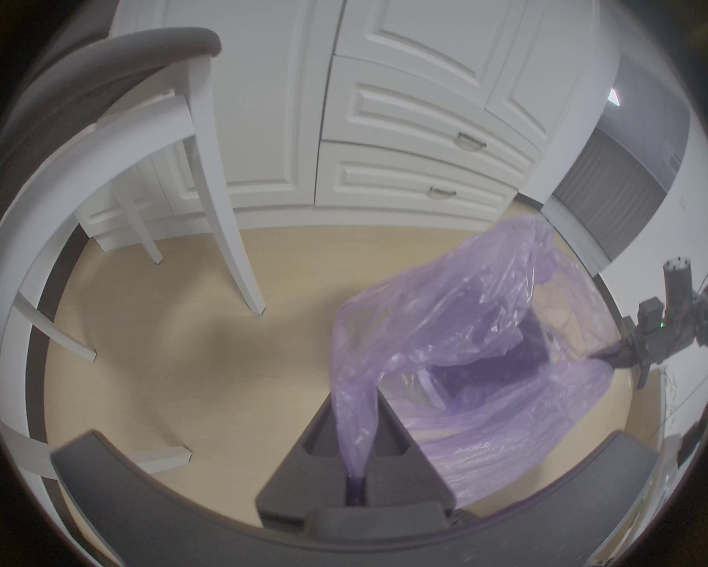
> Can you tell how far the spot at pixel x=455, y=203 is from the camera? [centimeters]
About 60.4 cm.
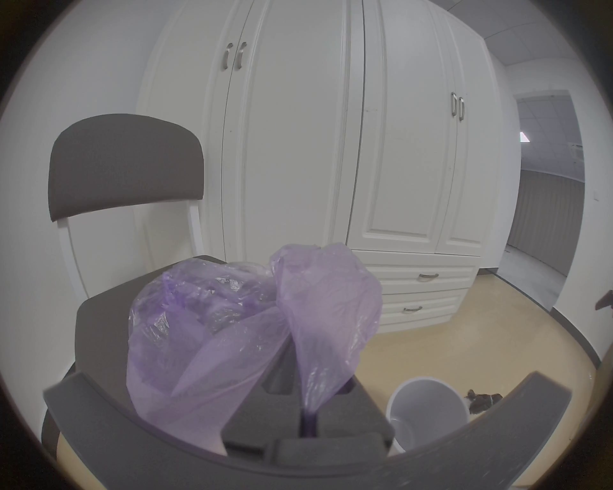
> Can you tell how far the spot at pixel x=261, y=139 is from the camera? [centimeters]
About 40.8 cm.
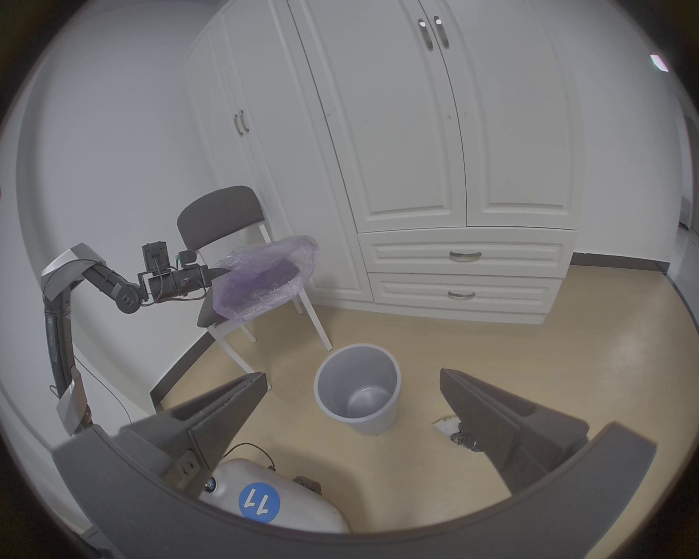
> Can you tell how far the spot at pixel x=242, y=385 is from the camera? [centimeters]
About 6.8 cm.
